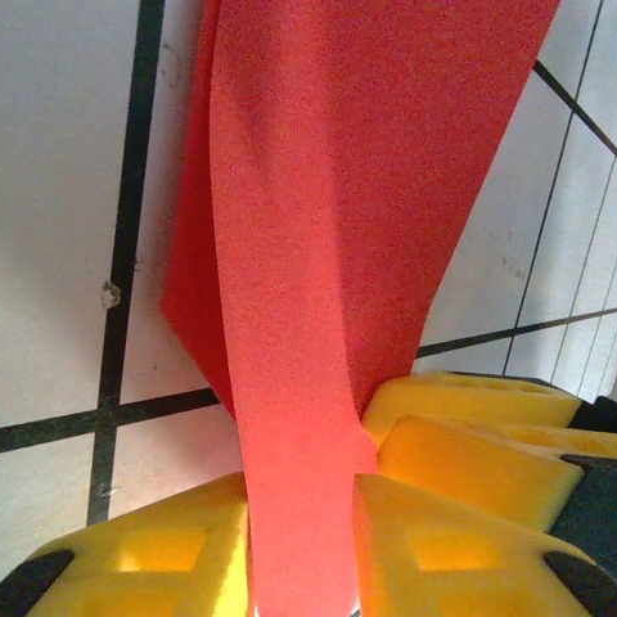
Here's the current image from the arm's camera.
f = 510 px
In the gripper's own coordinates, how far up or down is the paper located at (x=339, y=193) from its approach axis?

Up 0.046 metres

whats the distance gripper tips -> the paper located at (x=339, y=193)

Approximately 0.062 metres

